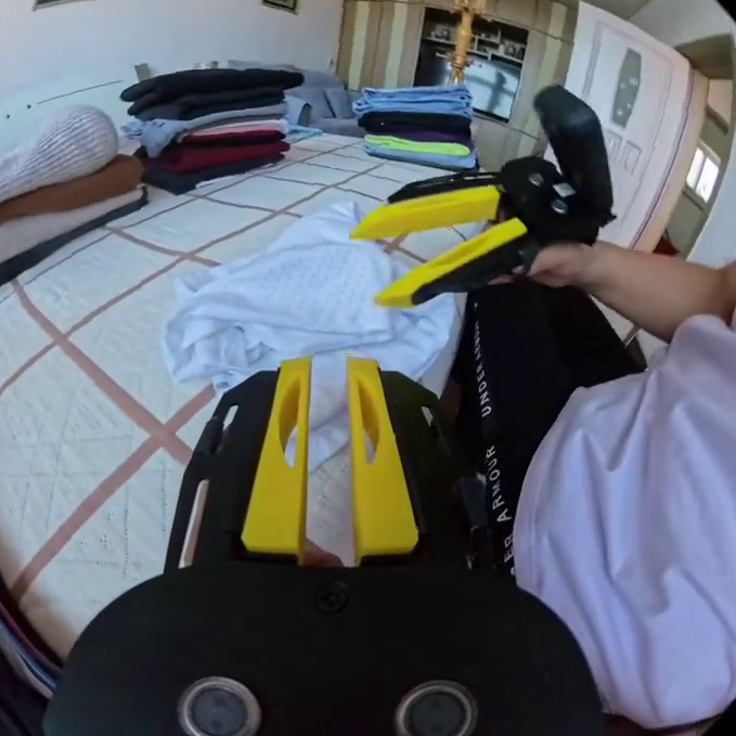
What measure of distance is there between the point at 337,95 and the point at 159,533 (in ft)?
13.500

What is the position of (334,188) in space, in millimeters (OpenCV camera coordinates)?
(-65, -410, 622)

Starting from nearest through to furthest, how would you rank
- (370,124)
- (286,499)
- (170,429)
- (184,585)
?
(184,585) < (286,499) < (170,429) < (370,124)

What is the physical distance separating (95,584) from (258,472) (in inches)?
7.57

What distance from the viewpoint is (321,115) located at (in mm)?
2509

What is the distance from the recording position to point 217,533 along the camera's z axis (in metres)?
0.058

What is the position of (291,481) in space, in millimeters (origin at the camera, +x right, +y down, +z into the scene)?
(-19, 29, 73)

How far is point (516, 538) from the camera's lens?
0.813 feet

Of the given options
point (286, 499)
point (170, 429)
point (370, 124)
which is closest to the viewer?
point (286, 499)

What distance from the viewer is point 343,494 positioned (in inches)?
8.64

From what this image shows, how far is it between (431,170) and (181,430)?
1088 mm

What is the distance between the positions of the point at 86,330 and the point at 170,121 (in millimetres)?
520

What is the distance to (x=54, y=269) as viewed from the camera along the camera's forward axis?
0.309 metres

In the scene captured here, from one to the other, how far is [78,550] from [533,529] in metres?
0.367

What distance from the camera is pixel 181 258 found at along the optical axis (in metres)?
0.362

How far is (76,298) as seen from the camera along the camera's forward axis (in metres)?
0.279

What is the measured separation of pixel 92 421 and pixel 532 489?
0.408 m

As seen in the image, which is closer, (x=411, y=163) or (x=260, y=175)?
(x=260, y=175)

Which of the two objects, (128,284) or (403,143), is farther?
(403,143)

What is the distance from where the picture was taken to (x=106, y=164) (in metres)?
0.360

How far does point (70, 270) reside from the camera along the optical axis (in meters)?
0.313

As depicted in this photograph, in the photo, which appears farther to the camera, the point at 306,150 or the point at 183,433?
the point at 306,150

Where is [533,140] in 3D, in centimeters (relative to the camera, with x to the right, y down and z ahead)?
(216.3, -272.2, 284.8)
